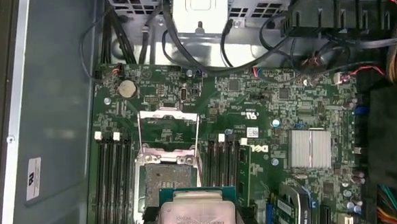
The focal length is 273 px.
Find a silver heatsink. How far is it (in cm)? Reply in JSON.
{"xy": [308, 149], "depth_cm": 30.0}
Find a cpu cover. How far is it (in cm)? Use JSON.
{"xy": [168, 125], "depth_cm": 31.3}
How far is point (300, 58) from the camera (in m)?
0.324
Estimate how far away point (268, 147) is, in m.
0.310
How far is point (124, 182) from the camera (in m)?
0.305
